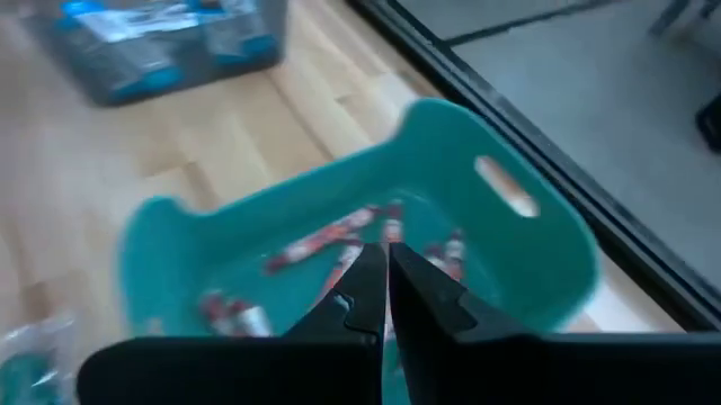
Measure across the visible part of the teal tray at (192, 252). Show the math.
Real size ≈ 21.5 cm
Opposite edges: (132, 220), (577, 214)
Size in the image = sqrt((577 - 132)^2 + (220 - 214)^2) = 445 px
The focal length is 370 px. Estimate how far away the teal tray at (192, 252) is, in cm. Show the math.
Depth = focal length * real size / size in the image = 370 * 21.5 / 445 = 17.9 cm
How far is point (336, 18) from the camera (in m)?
0.41
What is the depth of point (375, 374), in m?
0.04
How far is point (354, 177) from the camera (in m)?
0.24
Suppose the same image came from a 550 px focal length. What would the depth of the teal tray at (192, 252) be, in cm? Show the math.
Depth = focal length * real size / size in the image = 550 * 21.5 / 445 = 26.6 cm
